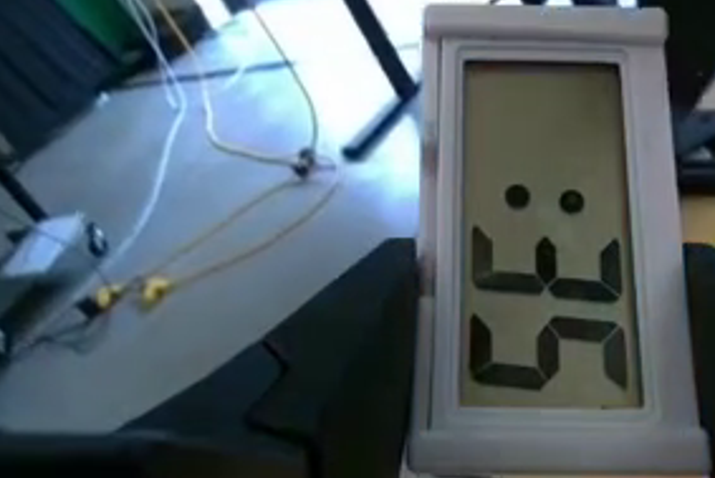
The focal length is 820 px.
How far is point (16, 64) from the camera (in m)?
4.51
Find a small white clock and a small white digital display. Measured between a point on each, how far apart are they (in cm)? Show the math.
Small white clock: at (552, 355), depth ≈ 9.9 cm
Small white digital display: at (546, 261), depth ≈ 10.4 cm
Gap across the image ≈ 1.1 cm
Depth gap = 10.4 − 9.9 = 0.5 cm
Total distance = √(gap across the image² + depth gap²) = √(1.1² + 0.5²) = 1.2 cm
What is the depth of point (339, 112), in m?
3.28
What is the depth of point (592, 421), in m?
0.09
